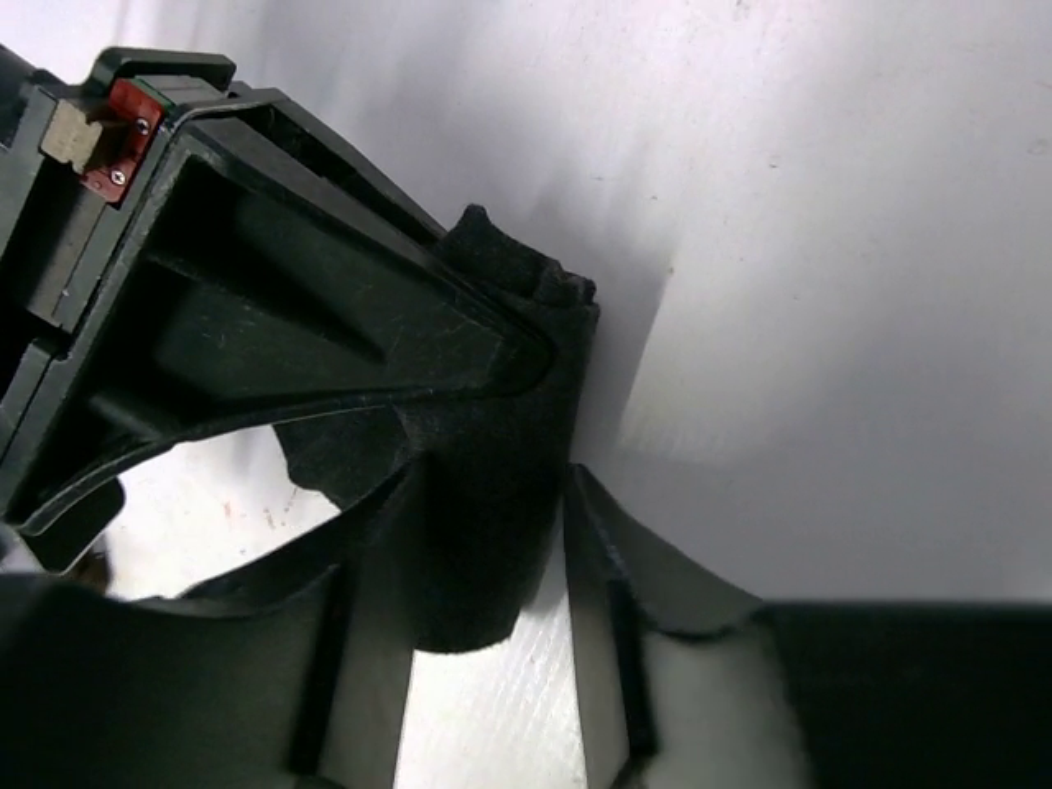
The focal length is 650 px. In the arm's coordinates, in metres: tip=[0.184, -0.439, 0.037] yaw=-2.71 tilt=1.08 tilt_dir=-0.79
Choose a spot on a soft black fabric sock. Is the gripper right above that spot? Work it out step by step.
Soft black fabric sock: pixel (498, 452)
Spot straight below the gripper: (498, 475)
Gap right in the picture: about 0.000 m
Gap up in the picture: about 0.005 m
Picture right, in the arm's axes = (cos(yaw), sin(yaw)) = (cos(-2.71), sin(-2.71)) = (-0.908, -0.418)
Picture up, in the arm's axes = (-sin(yaw), cos(yaw)) = (0.418, -0.908)
Move = gap right * picture right + gap up * picture up = 0.000 * (-0.908, -0.418) + 0.005 * (0.418, -0.908) = (0.002, -0.005) m
New position = tip + move = (0.184, -0.439) + (0.002, -0.005) = (0.186, -0.444) m
Distance to move = sqrt(0.002^2 + (-0.005)^2) = 0.005 m
Lined up (within 0.02 m)? 0.005 < 0.02, so yes
